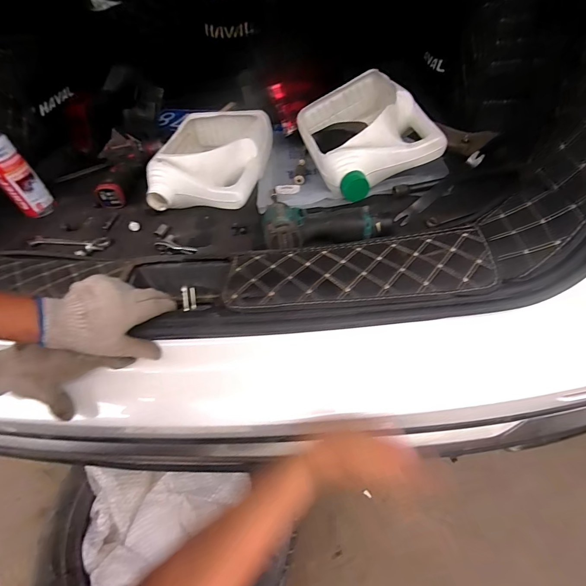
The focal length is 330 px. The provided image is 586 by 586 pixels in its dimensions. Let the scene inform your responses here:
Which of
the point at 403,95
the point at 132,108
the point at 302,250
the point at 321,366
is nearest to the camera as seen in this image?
the point at 321,366

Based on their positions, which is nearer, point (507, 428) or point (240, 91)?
point (507, 428)

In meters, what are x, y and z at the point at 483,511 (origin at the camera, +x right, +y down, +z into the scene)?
(0.514, 0.590, 0.890)

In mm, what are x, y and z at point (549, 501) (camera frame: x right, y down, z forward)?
(688, 559, 884)

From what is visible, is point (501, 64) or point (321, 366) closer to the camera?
point (321, 366)

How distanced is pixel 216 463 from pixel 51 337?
0.321 meters

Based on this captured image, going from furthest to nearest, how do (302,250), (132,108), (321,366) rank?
(132,108), (302,250), (321,366)

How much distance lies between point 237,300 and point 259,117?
47.0cm

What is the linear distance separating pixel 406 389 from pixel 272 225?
0.304 meters

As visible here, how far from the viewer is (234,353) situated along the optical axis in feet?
1.450

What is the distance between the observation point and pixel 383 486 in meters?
0.923

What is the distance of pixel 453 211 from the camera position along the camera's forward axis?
1.910 feet

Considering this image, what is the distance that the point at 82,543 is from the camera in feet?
2.494

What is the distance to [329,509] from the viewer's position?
919mm

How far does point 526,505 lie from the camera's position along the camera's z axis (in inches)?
34.77

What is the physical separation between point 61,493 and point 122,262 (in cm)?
69.3

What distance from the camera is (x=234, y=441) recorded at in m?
0.493

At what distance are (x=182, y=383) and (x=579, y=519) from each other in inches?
43.03

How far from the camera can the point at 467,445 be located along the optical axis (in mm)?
516

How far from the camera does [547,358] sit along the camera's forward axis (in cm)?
42.5

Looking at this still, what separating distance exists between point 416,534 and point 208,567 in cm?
78.9

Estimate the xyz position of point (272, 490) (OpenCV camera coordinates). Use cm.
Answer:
(-2.2, 21.2, 35.5)

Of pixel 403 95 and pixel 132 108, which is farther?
pixel 132 108
